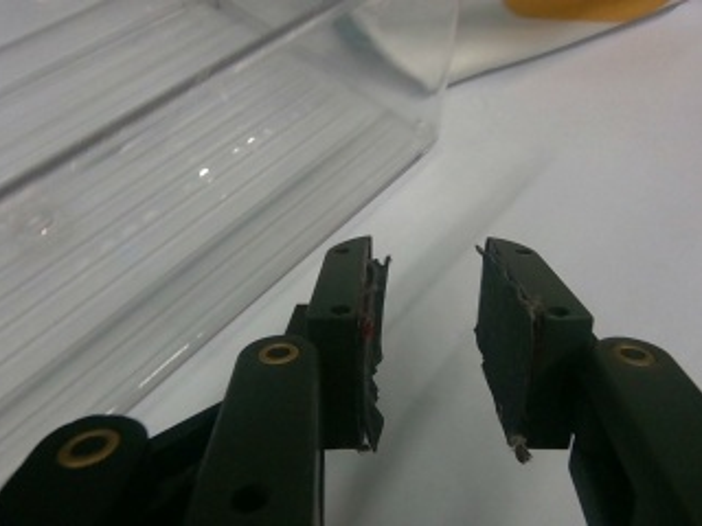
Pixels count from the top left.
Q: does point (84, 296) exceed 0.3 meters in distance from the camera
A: no
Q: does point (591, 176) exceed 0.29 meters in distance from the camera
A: no
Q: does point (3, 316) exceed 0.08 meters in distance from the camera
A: yes
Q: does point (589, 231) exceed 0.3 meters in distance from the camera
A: no
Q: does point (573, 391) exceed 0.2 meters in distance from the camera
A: no
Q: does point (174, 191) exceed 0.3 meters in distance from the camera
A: no
